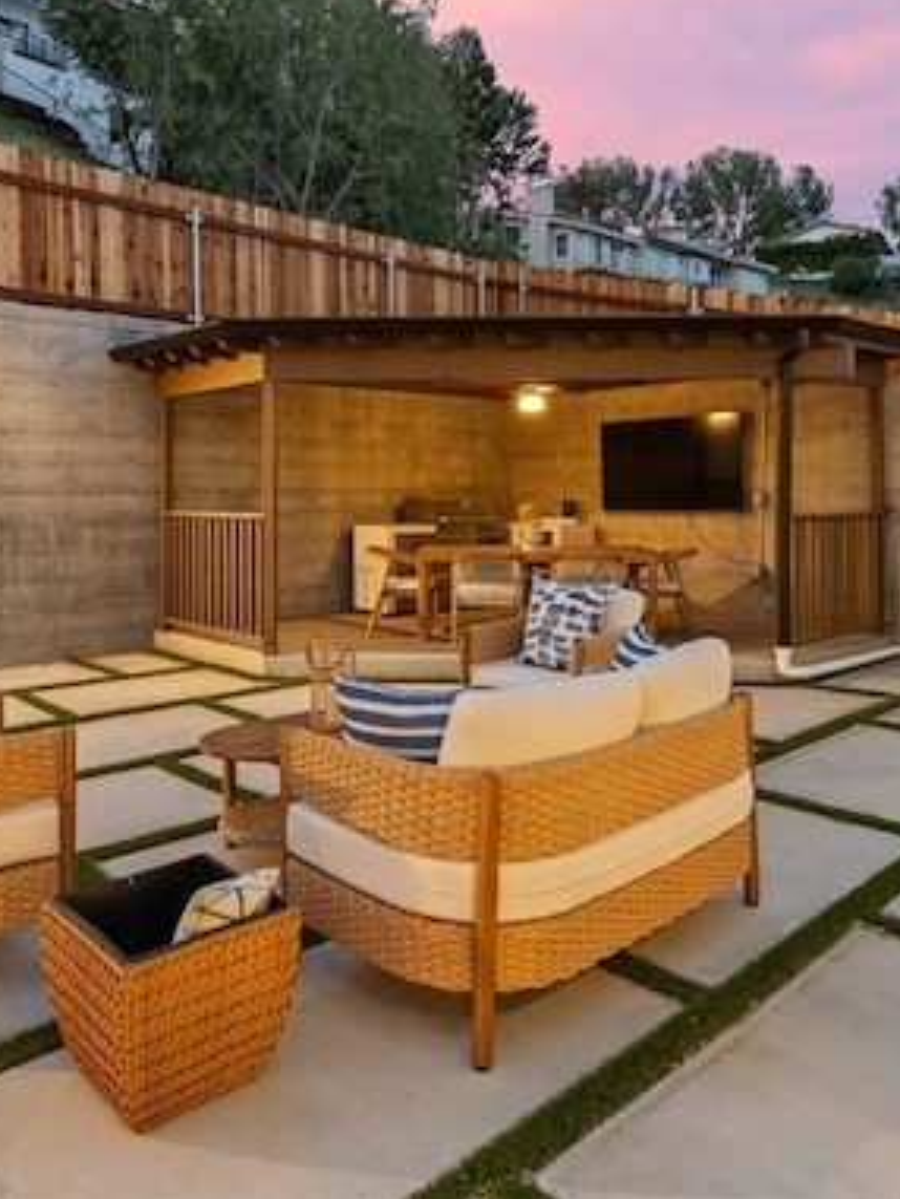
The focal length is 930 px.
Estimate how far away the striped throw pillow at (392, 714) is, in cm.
250.4
